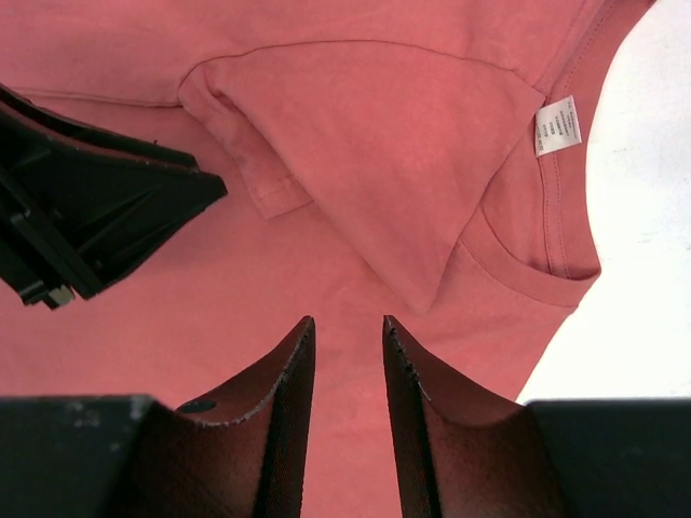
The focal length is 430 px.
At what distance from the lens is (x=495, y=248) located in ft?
0.861

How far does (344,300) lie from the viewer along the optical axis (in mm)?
291

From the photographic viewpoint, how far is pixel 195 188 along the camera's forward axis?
0.210 metres

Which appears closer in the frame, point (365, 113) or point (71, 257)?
point (71, 257)

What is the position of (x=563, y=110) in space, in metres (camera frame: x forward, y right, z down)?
(0.227, 0.113, -0.084)

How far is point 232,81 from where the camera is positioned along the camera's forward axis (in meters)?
0.258

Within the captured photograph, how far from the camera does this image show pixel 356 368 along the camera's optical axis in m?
0.305

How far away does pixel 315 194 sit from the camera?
25.5 cm

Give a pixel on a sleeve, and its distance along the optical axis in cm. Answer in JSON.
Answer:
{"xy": [356, 140], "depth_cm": 26.0}

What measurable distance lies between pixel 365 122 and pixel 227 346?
0.612ft

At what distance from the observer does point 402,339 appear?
120mm

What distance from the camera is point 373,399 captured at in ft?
1.018

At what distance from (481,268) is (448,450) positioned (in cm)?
22.9

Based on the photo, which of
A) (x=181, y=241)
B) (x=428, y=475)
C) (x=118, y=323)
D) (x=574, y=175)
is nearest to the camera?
(x=428, y=475)

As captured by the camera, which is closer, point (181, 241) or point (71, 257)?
point (71, 257)

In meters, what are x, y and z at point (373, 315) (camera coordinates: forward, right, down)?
(0.291, 0.013, 0.034)

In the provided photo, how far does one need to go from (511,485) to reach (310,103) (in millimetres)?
251

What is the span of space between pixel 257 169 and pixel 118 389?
8.39 inches
